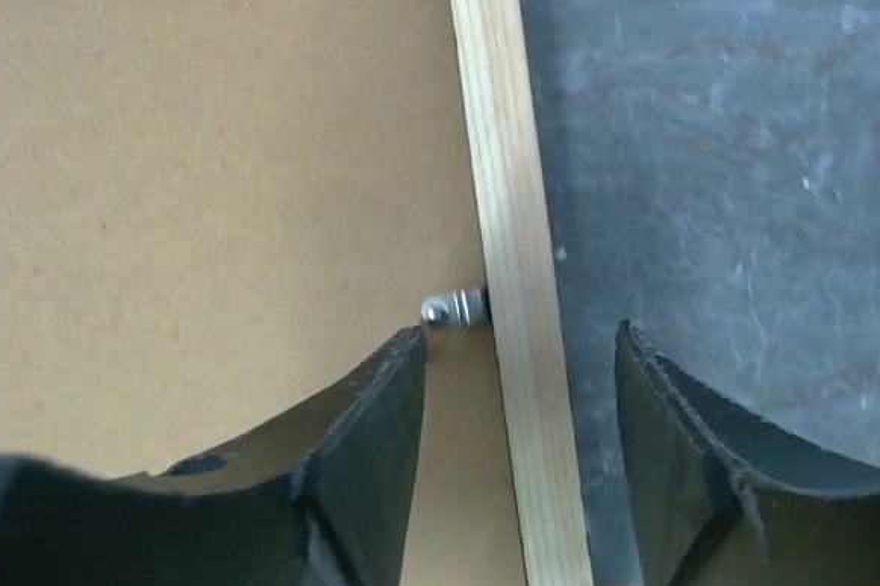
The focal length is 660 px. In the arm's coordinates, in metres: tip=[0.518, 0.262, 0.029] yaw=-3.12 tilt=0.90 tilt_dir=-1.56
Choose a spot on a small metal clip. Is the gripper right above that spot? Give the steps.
Small metal clip: at (456, 309)
Where the gripper would land: (519, 340)
Gap right in the picture ≈ -0.016 m
Gap up in the picture ≈ 0.007 m
Picture right, in the arm's axes = (cos(yaw), sin(yaw)) = (cos(-3.12), sin(-3.12)) = (-1.000, -0.022)
Picture up, in the arm's axes = (-sin(yaw), cos(yaw)) = (0.022, -1.000)
Move = gap right * picture right + gap up * picture up = -0.016 * (-1.000, -0.022) + 0.007 * (0.022, -1.000) = (0.016, -0.007) m
Goal = tip + move = (0.518, 0.262) + (0.016, -0.007) = (0.534, 0.255) m
Length of the move = sqrt(0.016^2 + (-0.007)^2) = 0.017 m
Lined up (within 0.02 m)? 0.017 < 0.02, so yes
